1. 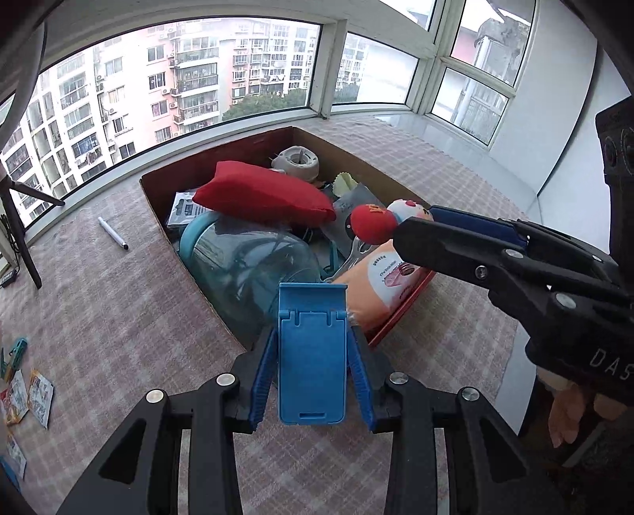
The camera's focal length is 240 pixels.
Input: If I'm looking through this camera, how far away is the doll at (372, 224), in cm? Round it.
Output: 10
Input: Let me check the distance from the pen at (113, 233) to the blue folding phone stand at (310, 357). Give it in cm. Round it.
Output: 35
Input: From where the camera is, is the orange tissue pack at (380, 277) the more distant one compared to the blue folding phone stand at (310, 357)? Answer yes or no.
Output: Yes.
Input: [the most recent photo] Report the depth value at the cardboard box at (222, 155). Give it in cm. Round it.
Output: 29
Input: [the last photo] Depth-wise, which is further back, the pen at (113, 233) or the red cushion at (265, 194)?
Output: pen
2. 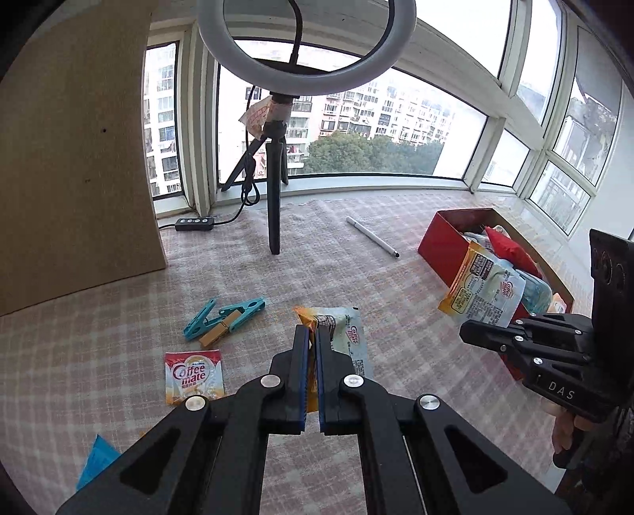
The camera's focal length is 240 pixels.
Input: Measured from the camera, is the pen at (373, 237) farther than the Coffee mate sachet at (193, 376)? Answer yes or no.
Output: Yes.
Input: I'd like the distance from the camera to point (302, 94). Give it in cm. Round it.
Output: 24
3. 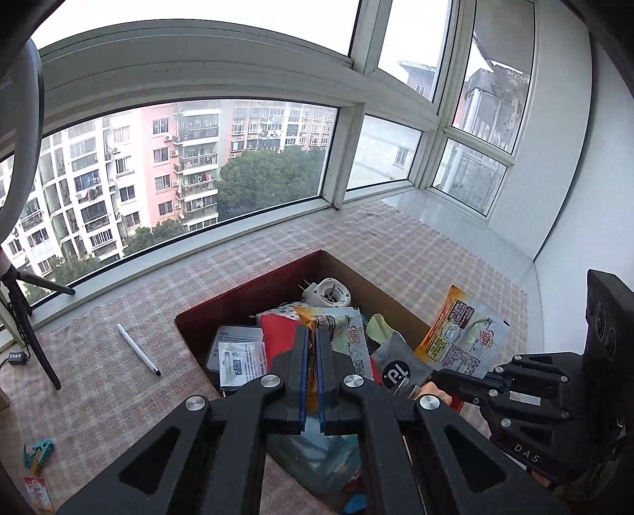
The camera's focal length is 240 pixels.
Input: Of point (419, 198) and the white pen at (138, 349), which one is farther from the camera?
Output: point (419, 198)
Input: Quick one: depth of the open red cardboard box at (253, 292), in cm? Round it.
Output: 32
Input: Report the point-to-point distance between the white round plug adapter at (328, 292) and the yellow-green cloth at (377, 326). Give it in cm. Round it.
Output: 9
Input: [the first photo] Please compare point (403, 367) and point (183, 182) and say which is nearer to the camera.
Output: point (403, 367)
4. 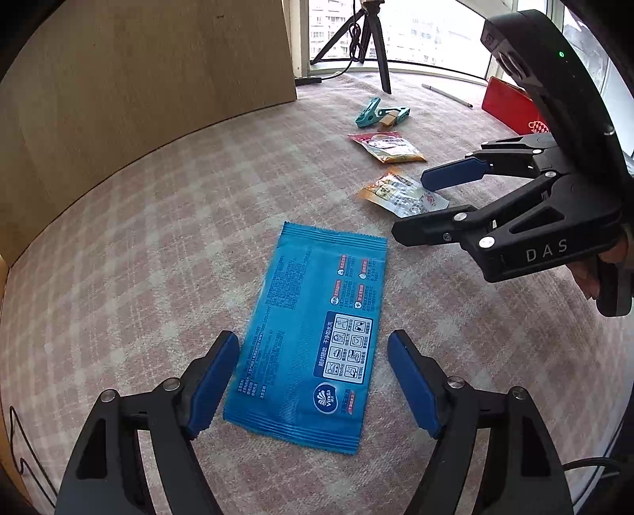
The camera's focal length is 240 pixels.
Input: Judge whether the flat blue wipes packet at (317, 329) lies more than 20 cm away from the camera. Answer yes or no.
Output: No.
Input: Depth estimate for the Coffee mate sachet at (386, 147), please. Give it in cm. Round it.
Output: 21
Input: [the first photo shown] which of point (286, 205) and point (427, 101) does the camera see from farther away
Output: point (427, 101)
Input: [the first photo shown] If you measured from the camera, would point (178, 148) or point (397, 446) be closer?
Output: point (397, 446)
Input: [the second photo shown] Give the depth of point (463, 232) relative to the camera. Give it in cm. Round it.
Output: 44
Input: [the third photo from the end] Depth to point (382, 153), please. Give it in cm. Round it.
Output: 55
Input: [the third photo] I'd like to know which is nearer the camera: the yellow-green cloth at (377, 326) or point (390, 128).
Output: yellow-green cloth at (377, 326)
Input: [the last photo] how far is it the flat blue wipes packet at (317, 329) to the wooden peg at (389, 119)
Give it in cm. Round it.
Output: 24
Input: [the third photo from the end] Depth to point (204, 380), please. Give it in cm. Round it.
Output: 21
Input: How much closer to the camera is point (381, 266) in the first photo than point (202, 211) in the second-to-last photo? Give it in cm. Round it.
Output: 29
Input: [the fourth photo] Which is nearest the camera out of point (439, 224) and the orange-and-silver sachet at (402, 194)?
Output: point (439, 224)
